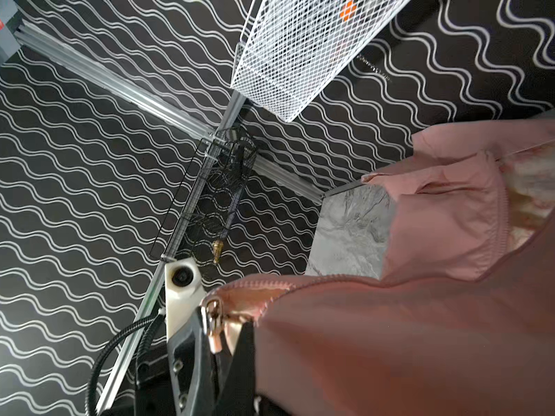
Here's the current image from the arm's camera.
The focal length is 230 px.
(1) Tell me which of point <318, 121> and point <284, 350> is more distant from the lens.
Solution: Point <318, 121> is deeper.
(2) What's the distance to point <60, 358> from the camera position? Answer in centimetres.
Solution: About 48.1 cm from the camera.
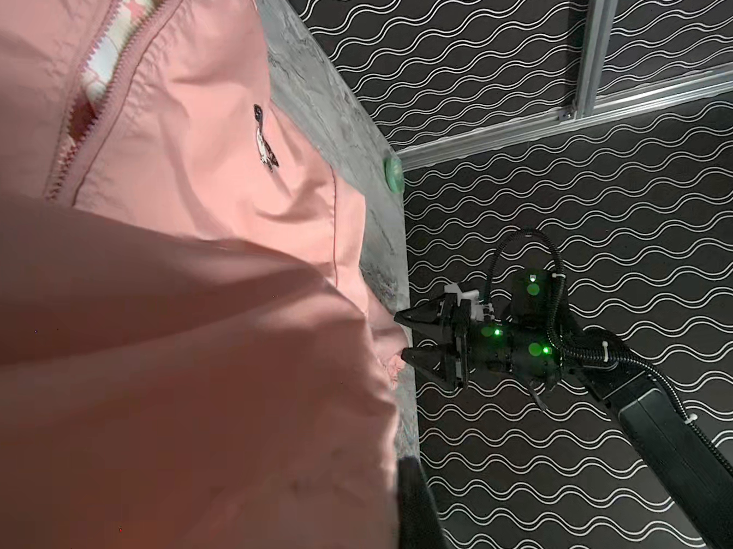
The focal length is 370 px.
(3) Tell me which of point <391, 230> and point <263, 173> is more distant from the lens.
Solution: Point <391, 230> is deeper.
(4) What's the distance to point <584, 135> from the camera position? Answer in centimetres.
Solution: About 73.3 cm from the camera.
